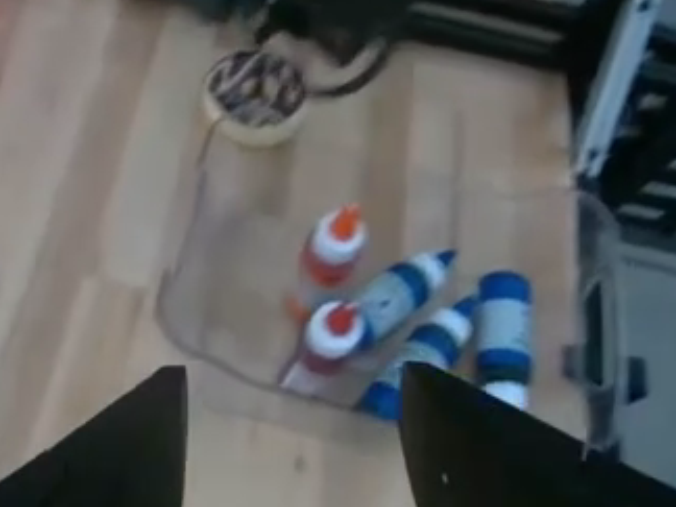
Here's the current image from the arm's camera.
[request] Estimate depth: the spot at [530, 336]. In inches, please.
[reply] 20.2 in from the camera.
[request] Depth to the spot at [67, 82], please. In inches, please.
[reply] It's roughly 20.7 in from the lens.
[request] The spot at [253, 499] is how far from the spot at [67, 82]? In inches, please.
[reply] roughly 14.0 in
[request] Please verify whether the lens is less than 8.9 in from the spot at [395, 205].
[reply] no
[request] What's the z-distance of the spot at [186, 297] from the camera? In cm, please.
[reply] That's 46.1 cm.
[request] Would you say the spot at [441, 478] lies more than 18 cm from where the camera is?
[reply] no
